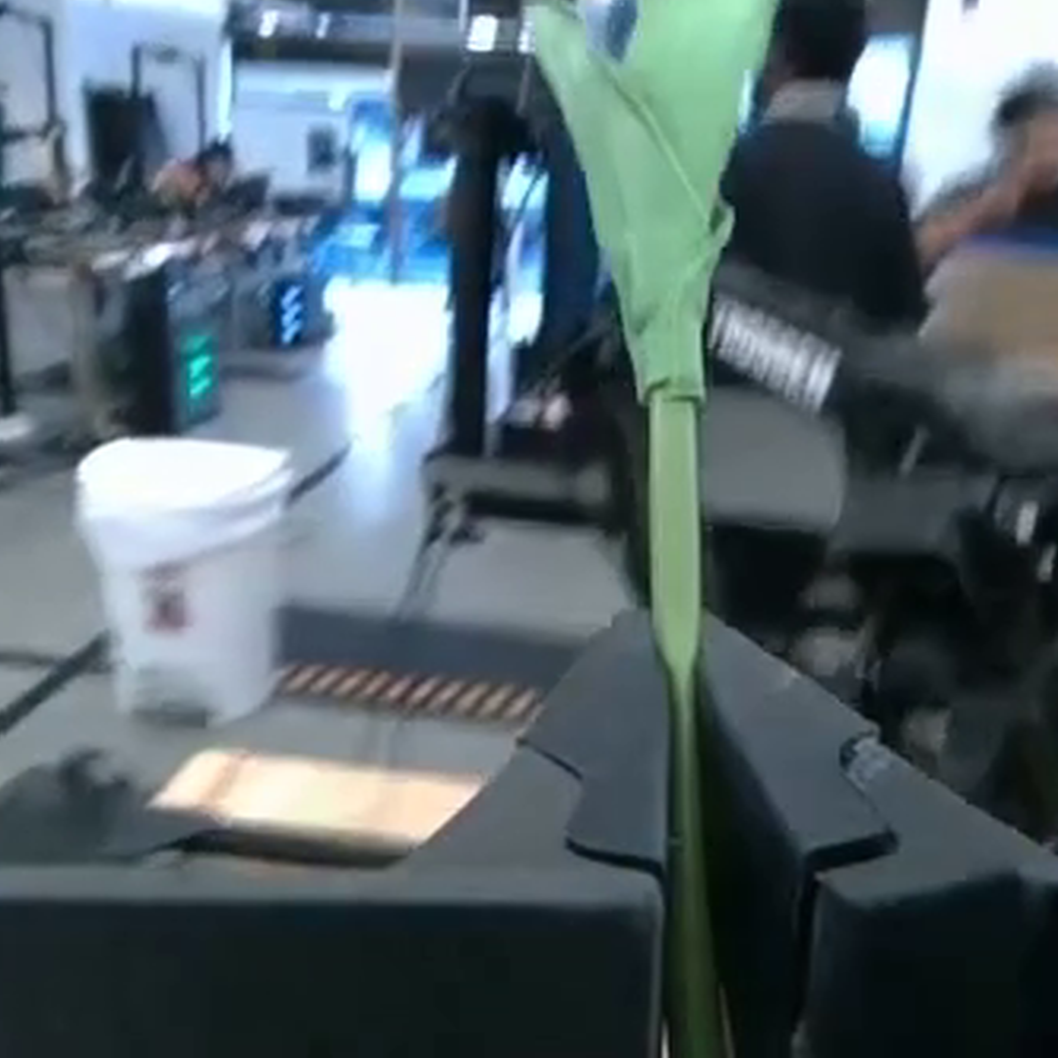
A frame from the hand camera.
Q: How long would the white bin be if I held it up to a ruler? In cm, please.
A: 68 cm
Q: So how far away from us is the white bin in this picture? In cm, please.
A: 238 cm
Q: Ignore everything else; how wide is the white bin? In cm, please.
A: 43 cm
